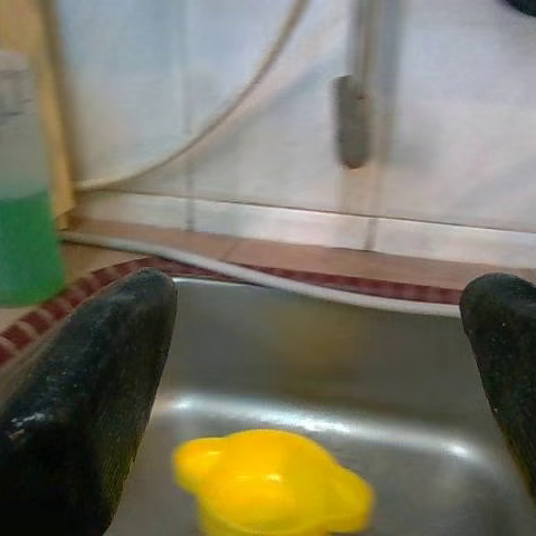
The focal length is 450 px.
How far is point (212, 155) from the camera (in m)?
0.44
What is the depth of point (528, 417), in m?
0.07
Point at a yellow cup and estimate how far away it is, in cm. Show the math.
Position in the image: (273, 486)
Opposite edges: (176, 482), (367, 482)
Apparent span = 367 - 176 = 191 px
True span ≈ 13.7 cm
Depth = focal length · true span / apparent span = 450 · 13.7 / 191 = 32.3 cm
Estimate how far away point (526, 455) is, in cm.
7.6
